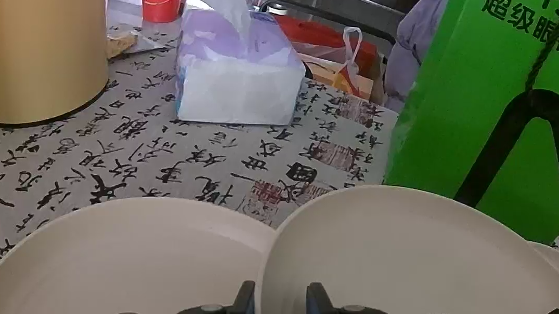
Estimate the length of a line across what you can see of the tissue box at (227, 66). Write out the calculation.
Actual span ≈ 11.0 cm
Endpoints: (177, 64), (305, 71)
Apparent span = √((305 − 177)² + (71 − 64)²) = 128 px
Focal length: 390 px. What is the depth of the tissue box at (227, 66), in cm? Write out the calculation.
Distance from the camera = focal length × actual span / apparent span = 390 × 11.0 / 128 = 33.5 cm
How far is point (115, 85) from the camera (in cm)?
36.0
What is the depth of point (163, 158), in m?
0.298
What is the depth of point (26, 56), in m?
0.249
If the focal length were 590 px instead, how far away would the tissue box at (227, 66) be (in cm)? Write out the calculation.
Distance from the camera = focal length × actual span / apparent span = 590 × 11.0 / 128 = 50.7 cm
